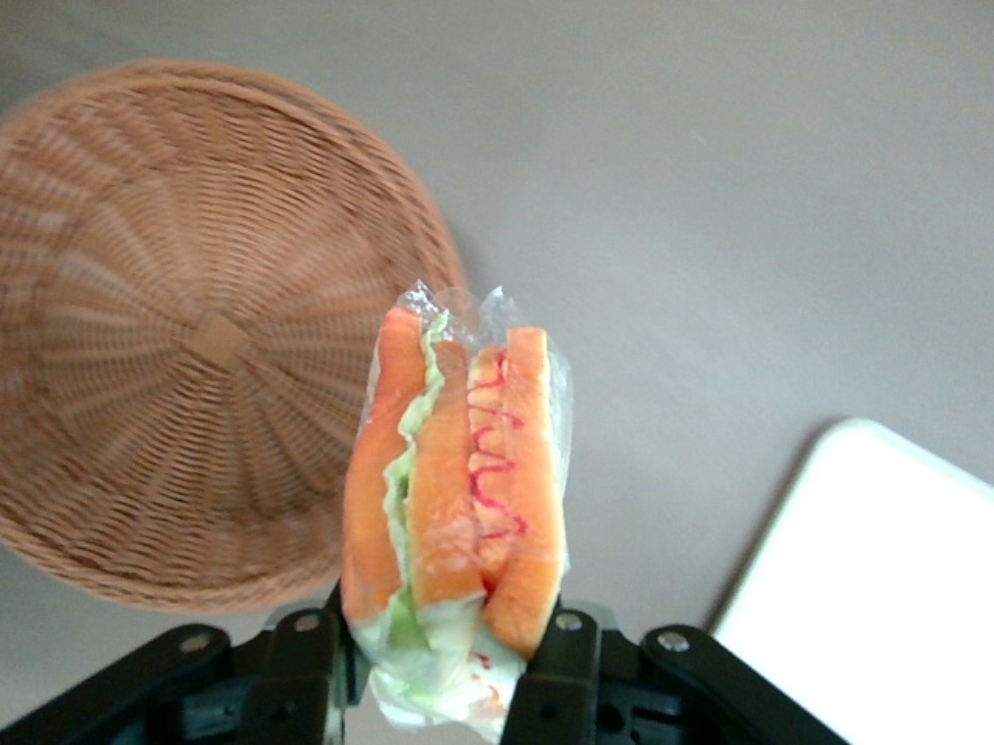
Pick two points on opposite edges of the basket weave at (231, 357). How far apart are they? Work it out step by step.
Physical size ~ 28.9 cm
Endpoints: (231, 67), (231, 610)
Size in the image = 610 - 67 = 543 px
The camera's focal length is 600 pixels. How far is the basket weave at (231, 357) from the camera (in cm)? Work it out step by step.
Distance = focal length * physical size / size in the image = 600 * 28.9 / 543 = 31.9 cm
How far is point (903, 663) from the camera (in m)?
0.423
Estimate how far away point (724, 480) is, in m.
0.406
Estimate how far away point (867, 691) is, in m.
0.422
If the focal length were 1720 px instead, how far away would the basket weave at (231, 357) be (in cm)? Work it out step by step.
Distance = focal length * physical size / size in the image = 1720 * 28.9 / 543 = 91.5 cm
